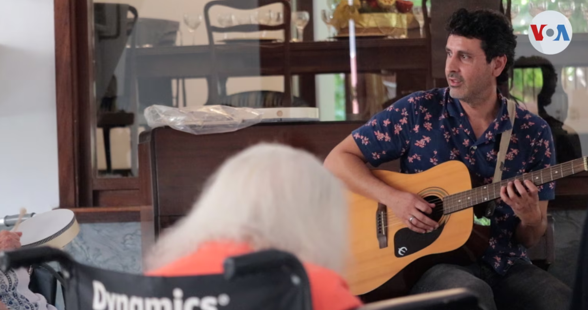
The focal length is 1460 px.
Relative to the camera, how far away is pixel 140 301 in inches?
86.4

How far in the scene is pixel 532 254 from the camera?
17.6 ft

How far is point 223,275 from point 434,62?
443cm

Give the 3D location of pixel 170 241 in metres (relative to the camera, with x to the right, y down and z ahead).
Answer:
(-0.20, 0.14, 2.40)

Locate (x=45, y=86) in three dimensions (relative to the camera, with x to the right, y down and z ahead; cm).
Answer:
(-113, -31, 660)

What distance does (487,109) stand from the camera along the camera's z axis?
4.84 meters

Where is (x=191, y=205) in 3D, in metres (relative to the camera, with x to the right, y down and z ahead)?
(-0.40, 0.19, 5.63)

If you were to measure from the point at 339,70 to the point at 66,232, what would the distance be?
6.80 ft

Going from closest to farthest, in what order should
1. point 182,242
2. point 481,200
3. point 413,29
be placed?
point 182,242
point 481,200
point 413,29

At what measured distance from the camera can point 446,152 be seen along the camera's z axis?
478 cm

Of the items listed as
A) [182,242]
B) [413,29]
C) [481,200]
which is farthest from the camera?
[413,29]

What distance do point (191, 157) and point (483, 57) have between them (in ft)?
4.48

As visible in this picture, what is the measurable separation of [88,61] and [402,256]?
8.10 feet

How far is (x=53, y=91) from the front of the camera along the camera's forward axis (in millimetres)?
6618

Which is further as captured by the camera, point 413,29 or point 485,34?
point 413,29

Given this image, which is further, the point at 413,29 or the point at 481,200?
the point at 413,29

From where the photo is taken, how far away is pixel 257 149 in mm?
2344

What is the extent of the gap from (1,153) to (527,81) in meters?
2.38

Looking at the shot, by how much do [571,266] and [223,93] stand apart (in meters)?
1.75

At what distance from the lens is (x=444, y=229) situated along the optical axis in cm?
460

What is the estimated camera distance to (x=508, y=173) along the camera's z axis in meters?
4.65

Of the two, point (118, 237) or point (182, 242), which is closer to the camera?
point (182, 242)

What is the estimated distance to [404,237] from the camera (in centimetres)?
473
